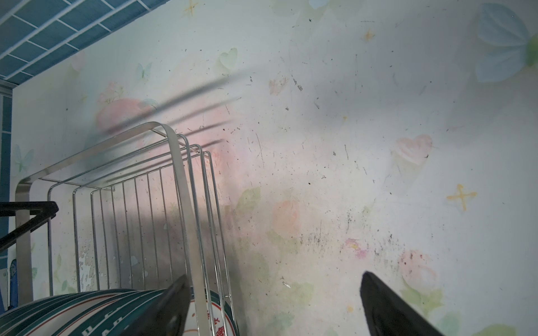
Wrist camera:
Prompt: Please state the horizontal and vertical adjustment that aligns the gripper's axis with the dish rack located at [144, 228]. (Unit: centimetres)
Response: left by 23.7 cm and down by 15.3 cm

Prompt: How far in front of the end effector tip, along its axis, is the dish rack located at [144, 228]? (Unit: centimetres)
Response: 21.6 cm

